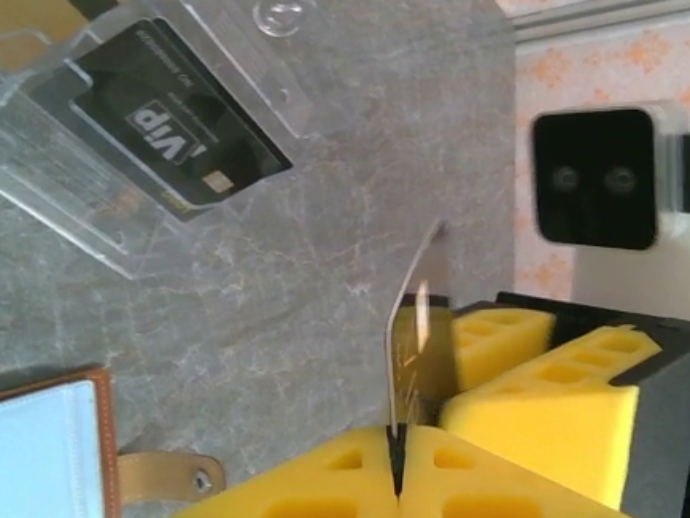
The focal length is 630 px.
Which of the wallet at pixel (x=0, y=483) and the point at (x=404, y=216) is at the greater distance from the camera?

the point at (x=404, y=216)

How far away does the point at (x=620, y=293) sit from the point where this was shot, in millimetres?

approximately 183 millimetres

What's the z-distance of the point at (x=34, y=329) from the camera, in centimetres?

approximately 25.7 centimetres

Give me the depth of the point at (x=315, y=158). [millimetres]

approximately 418 millimetres

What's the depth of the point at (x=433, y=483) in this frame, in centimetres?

approximately 7.3 centimetres

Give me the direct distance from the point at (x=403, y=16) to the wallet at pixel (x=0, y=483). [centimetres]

approximately 44.8 centimetres

